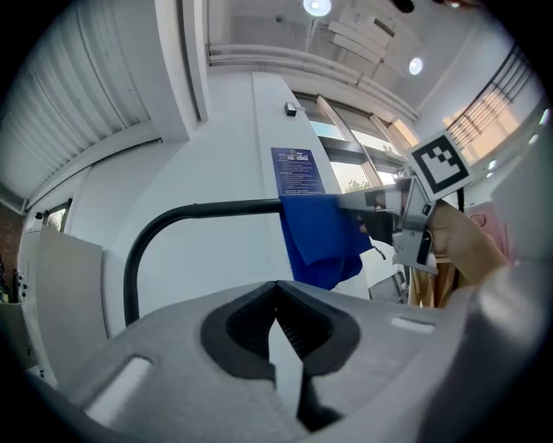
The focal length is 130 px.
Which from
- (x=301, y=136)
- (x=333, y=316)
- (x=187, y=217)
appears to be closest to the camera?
(x=333, y=316)

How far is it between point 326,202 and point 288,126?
106.9 cm

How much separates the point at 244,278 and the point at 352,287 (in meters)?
0.581

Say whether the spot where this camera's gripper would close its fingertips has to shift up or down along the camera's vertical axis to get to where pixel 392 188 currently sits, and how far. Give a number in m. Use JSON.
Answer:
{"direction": "up", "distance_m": 0.091}

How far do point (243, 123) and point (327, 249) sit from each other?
1.175 m

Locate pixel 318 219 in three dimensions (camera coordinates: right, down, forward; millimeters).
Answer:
(66, 0, 199)

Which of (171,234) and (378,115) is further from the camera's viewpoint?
(378,115)

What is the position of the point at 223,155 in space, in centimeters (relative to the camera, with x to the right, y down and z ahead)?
(-34.8, -42.4, 77.8)

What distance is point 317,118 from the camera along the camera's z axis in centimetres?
206.5

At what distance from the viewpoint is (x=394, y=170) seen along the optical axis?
168.0 cm

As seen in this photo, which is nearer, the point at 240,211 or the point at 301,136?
the point at 240,211

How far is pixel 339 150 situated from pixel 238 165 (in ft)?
4.257

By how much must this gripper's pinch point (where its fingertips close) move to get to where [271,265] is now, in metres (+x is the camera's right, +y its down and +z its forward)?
(-0.029, 0.163, 0.487)

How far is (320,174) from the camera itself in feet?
2.682

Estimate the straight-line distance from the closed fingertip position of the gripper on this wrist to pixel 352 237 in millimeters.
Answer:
154

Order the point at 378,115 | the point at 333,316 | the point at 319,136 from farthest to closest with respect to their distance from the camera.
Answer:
the point at 378,115
the point at 319,136
the point at 333,316

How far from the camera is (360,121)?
7.789ft

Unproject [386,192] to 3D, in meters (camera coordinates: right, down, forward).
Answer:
(0.138, -0.034, 0.132)

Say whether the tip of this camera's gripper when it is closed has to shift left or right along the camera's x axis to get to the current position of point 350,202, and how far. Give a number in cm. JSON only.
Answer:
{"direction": "right", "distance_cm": 10.5}

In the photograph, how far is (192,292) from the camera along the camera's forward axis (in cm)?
50.0

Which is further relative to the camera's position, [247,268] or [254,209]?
[247,268]

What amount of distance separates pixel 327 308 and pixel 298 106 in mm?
1691

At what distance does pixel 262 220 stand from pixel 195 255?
1.228 feet

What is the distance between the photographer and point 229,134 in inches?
33.71

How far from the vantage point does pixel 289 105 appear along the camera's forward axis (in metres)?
1.024

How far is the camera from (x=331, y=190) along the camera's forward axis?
783 mm

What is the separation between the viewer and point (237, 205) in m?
0.189
